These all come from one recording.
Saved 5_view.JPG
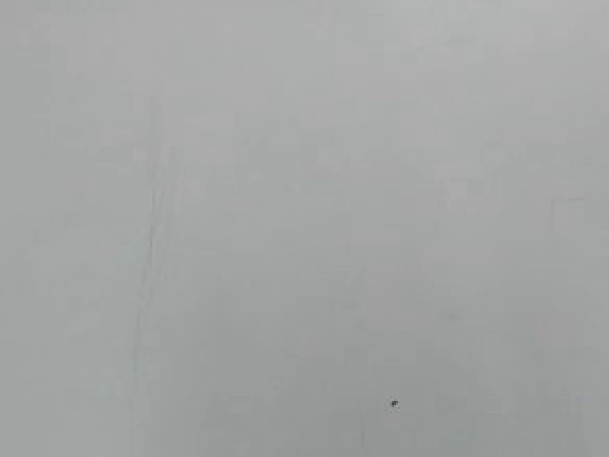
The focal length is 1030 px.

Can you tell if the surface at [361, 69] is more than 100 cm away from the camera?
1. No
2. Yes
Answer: 1. No
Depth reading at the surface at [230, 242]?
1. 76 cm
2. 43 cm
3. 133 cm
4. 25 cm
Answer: 2. 43 cm
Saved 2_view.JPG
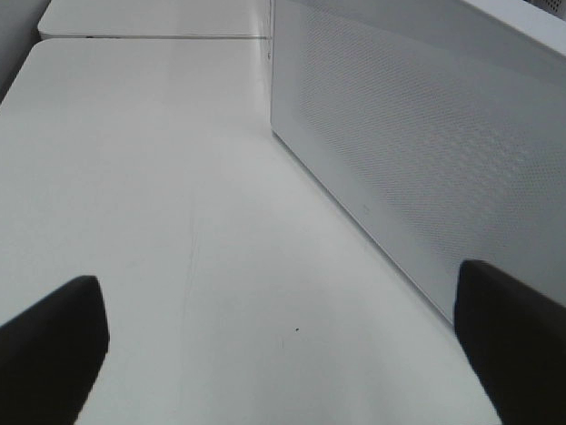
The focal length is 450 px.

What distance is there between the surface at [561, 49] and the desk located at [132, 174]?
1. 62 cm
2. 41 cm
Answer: 2. 41 cm
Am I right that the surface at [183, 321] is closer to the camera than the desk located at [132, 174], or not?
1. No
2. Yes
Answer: 2. Yes
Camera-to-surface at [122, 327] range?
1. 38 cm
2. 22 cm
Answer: 1. 38 cm
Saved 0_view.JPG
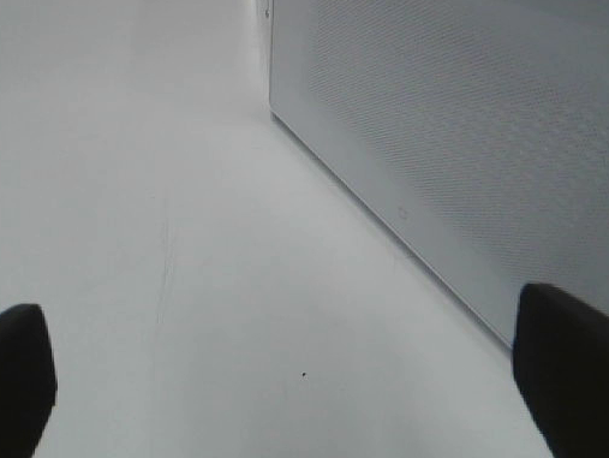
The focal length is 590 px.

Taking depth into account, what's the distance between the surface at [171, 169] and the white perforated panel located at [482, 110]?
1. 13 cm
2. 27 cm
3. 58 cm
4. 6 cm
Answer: 2. 27 cm
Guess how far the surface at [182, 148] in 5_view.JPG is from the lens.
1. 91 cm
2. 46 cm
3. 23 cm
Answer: 2. 46 cm
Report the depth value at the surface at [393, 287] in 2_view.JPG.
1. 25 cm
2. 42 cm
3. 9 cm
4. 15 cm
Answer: 2. 42 cm
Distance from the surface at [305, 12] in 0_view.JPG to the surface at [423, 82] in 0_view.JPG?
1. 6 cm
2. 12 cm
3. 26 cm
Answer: 2. 12 cm
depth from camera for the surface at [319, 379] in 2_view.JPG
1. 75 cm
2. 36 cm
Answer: 2. 36 cm
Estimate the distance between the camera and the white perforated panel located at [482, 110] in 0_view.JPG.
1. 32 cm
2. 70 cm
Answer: 1. 32 cm
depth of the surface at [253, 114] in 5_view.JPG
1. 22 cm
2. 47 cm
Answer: 2. 47 cm
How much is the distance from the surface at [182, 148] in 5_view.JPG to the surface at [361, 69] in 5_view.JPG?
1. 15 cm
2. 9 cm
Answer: 2. 9 cm
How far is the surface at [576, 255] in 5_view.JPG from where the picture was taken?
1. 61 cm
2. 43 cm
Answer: 2. 43 cm
